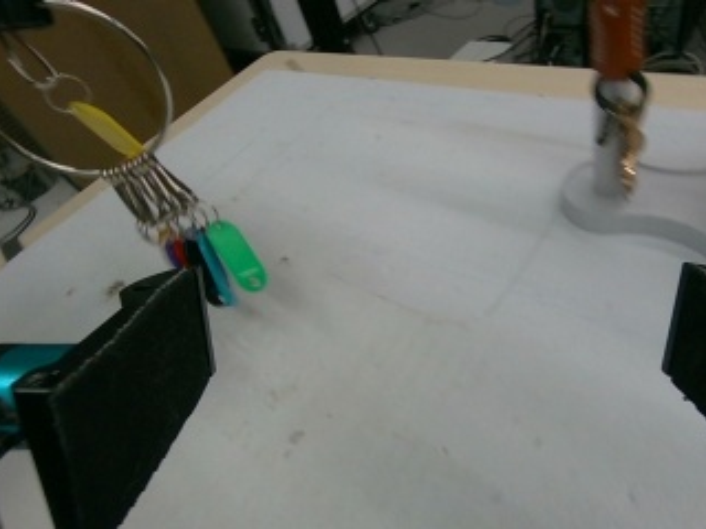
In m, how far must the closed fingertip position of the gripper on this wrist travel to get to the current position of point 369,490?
0.160

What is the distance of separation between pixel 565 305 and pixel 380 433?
0.125 m

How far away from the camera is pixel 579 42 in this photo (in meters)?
1.429

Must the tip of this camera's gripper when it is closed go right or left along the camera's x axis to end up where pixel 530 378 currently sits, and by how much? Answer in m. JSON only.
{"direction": "right", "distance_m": 0.076}

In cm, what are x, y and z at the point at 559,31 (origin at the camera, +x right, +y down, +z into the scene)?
(64.0, -72.2, 143.7)

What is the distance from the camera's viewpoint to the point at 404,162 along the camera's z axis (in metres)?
0.406

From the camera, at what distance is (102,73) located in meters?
1.575

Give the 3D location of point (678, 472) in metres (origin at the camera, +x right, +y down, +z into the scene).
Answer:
(0.138, 0.089, 0.193)

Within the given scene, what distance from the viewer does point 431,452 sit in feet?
0.770

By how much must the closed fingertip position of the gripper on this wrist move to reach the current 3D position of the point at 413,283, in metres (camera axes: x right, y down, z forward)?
(0.024, 0.006, 0.201)

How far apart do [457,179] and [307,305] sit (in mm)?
151

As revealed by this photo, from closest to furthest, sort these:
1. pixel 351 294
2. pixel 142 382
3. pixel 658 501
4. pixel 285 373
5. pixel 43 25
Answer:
pixel 142 382
pixel 658 501
pixel 43 25
pixel 285 373
pixel 351 294

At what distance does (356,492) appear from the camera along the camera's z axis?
0.769 ft

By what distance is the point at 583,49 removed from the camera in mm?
1434

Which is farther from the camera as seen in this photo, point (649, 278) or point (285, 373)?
point (285, 373)

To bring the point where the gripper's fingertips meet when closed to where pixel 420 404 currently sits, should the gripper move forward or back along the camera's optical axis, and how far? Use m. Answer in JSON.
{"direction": "forward", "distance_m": 0.143}

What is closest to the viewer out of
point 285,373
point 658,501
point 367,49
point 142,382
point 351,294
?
point 142,382

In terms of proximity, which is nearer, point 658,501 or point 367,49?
point 658,501

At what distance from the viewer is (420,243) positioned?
1.097 feet

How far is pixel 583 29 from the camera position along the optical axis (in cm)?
139.5

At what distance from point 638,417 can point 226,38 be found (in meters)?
2.124

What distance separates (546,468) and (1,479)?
330 mm

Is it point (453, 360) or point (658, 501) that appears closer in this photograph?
point (658, 501)

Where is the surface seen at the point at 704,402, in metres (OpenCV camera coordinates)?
(0.062, 0.025, 0.080)

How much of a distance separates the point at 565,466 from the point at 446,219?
0.183 m

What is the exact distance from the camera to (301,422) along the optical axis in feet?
0.891

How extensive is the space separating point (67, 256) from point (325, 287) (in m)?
0.296
